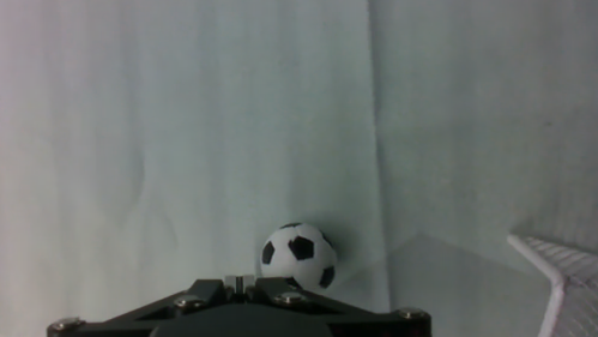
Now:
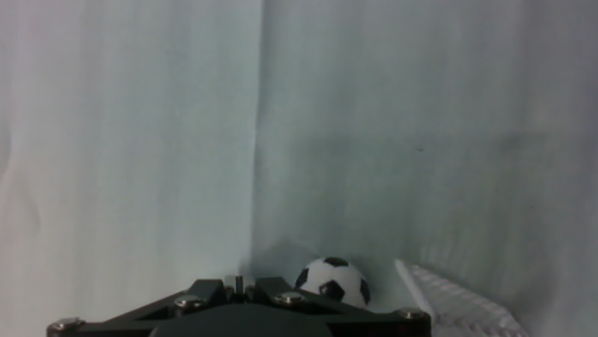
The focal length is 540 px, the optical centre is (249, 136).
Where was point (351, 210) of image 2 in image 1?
[480, 194]
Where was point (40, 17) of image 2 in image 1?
[162, 44]
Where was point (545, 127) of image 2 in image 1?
out of view
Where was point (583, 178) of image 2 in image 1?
out of view
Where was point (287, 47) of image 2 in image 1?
[396, 41]
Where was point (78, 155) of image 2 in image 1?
[207, 168]
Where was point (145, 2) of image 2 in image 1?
[257, 18]
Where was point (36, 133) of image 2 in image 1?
[167, 152]
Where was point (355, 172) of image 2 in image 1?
[479, 155]
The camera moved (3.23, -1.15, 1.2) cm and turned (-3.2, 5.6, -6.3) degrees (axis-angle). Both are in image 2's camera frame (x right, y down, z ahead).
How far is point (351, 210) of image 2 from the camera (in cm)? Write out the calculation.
Same point in image 1: (480, 194)
Lens distortion: small
Without the rotation = (480, 194) rotated by (3.2, -5.6, 6.3) degrees = (413, 183)
Disparity in x = 413 − 351 = 62 px
Pixels from centre = 413 − 249 = 164 px
Depth = (focal length × move right − pixels from centre × move ahead) ÷ disparity = (540 × 3.23 − 164 × 1.2) ÷ 62 = (1744.2 − 196.8) ÷ 62 = 1547.4 ÷ 62 = 25.0 cm
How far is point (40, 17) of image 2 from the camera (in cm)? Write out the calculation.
Same point in image 1: (162, 44)
Lens distortion: small
Without the rotation = (162, 44) rotated by (3.2, -5.6, 6.3) degrees = (118, -2)
Disparity in x = 118 − 40 = 78 px
Pixels from centre = 118 − 249 = -131 px
Depth = (focal length × move right − pixels from centre × move ahead) ÷ disparity = (540 × 3.23 − (-131) × 1.2) ÷ 78 = (1744.2 − (-157.2)) ÷ 78 = 1901.4 ÷ 78 = 24.4 cm
